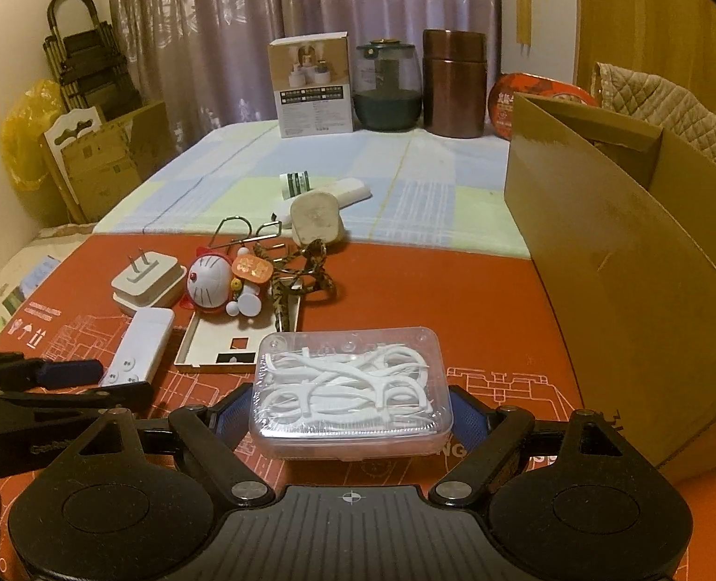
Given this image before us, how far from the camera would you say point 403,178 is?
1.389 ft

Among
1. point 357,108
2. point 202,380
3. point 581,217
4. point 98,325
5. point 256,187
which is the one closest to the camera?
point 581,217

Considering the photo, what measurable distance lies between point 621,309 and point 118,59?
226.0cm

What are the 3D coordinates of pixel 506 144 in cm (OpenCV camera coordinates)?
(25.5, -25.4, 52.7)

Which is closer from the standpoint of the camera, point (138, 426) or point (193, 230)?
point (138, 426)

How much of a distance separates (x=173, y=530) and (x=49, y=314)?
398mm

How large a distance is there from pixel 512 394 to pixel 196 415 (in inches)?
7.12

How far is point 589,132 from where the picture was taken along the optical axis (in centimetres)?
29.4

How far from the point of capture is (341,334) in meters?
0.15

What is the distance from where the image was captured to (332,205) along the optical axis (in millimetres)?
310

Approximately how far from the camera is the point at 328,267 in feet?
0.99

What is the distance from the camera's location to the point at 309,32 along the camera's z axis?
1.16m

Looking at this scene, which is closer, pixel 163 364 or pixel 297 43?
pixel 163 364

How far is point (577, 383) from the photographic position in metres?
0.19

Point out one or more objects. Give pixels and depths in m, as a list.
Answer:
- beige plug [315,217]: 0.308 m
- open cardboard box [609,273]: 0.154 m
- small white bottle [296,182]: 0.383 m
- pale checked cloth [422,171]: 0.440 m

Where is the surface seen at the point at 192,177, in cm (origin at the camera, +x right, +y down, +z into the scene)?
(-26.3, -18.5, 49.6)

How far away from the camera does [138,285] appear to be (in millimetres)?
256

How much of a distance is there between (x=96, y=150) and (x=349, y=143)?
1.02 meters
